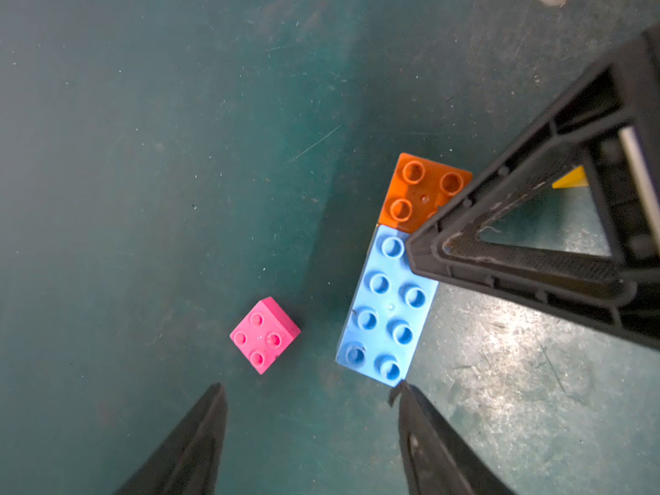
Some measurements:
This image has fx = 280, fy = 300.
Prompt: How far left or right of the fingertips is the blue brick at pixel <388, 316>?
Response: I'd say 0.034 meters to the right.

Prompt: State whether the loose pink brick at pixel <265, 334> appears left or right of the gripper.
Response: Left, judging by the image.

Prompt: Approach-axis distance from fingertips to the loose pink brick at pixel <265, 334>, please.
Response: 0.070 meters forward.

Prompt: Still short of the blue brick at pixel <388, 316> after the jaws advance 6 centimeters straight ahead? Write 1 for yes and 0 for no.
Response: 0

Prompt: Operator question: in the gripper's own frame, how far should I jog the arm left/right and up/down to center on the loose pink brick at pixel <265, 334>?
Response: It's 0.030 meters to the left and 0.038 meters down.

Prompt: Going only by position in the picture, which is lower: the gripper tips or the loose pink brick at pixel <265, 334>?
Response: The gripper tips are lower in the picture.

